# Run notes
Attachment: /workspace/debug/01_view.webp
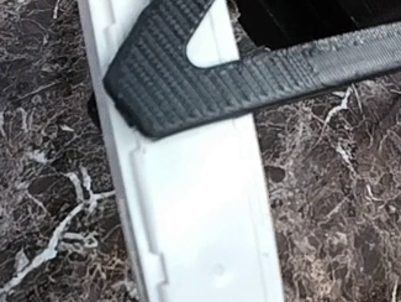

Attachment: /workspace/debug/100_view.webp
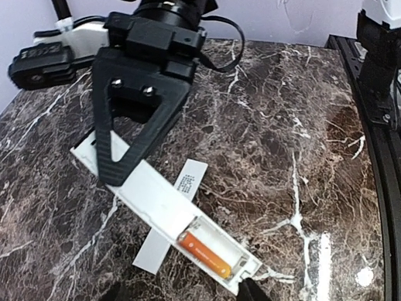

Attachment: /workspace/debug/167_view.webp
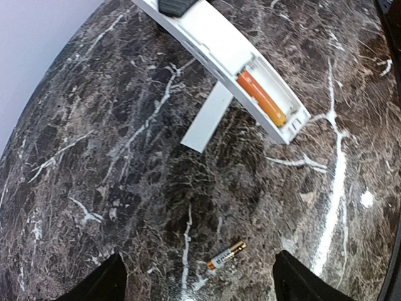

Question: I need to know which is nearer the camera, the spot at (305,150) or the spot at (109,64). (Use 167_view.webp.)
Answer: spot at (305,150)

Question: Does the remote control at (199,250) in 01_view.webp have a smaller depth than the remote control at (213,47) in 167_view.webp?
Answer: Yes.

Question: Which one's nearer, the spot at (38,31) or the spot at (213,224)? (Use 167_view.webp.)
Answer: spot at (213,224)

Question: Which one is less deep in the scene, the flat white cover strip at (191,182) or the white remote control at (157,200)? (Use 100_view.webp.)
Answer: white remote control

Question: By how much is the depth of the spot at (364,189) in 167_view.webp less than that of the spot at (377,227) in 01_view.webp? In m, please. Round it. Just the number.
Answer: 0.13

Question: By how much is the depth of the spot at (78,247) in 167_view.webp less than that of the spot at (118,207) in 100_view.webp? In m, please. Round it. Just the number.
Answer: 0.07

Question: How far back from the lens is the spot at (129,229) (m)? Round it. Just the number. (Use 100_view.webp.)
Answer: 0.29

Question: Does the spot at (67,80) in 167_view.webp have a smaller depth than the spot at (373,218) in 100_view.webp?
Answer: No.

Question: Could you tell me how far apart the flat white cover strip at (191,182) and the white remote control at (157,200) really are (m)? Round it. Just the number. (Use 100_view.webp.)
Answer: 0.16

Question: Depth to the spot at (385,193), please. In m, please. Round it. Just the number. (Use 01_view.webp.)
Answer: 0.34

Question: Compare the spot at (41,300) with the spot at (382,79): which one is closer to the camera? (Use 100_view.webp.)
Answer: spot at (41,300)

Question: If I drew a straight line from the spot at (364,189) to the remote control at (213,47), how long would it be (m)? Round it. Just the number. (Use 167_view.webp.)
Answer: 0.21

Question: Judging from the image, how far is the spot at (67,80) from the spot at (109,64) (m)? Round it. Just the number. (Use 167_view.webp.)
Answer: 0.11

